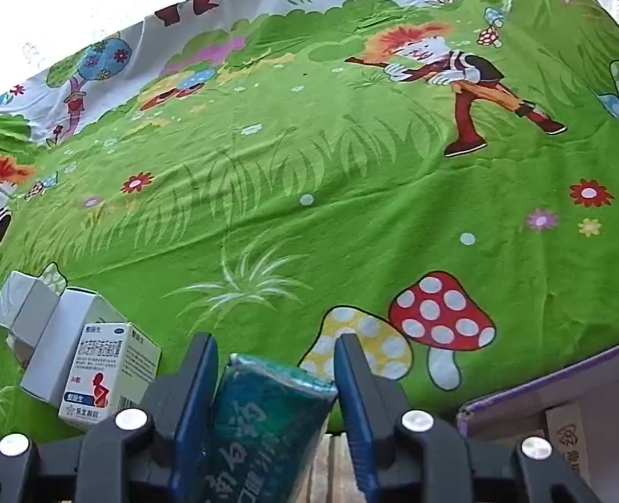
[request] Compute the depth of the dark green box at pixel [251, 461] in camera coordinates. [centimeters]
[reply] Maybe 9.5 cm.
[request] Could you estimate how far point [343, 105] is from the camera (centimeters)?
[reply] It's roughly 36.6 cm from the lens.
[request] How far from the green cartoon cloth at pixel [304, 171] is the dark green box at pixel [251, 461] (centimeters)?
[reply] It's about 25.9 cm.
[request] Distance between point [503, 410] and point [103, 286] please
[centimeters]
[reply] ~30.4 cm
